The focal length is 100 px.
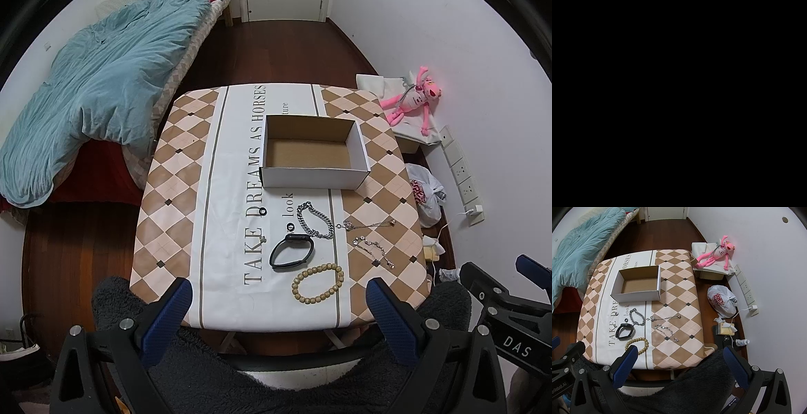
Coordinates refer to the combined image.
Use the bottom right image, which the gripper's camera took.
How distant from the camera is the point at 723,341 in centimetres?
74.3

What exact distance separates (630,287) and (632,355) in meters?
0.370

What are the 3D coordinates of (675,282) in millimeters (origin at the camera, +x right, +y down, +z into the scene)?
(-17, -116, 417)

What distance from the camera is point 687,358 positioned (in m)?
0.313

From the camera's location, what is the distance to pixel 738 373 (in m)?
0.068

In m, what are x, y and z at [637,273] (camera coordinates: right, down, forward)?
(-0.175, -0.156, 0.382)

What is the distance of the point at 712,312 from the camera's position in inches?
33.73

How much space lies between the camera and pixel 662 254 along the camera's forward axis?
483 millimetres

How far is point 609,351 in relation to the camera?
0.294 meters

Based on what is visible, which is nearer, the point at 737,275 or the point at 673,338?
the point at 673,338

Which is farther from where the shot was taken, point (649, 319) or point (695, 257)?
point (695, 257)

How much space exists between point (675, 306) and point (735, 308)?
2.095 ft

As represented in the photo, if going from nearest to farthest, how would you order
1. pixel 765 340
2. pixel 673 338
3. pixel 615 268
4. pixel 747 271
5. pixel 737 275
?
pixel 673 338
pixel 615 268
pixel 765 340
pixel 747 271
pixel 737 275

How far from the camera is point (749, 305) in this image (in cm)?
64.8

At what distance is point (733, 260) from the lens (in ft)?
2.443

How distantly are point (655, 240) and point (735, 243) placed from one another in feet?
3.602

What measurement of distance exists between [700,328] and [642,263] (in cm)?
41.3
